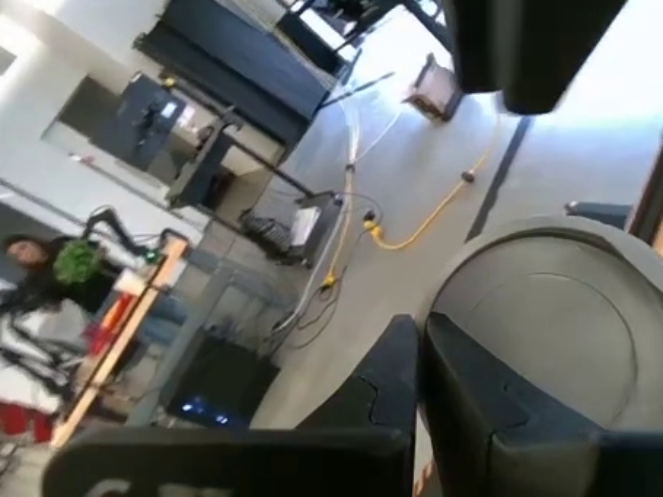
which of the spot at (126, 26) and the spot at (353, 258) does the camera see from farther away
the spot at (126, 26)
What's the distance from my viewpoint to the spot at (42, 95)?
4.06 m
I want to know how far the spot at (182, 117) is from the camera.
2.99 m
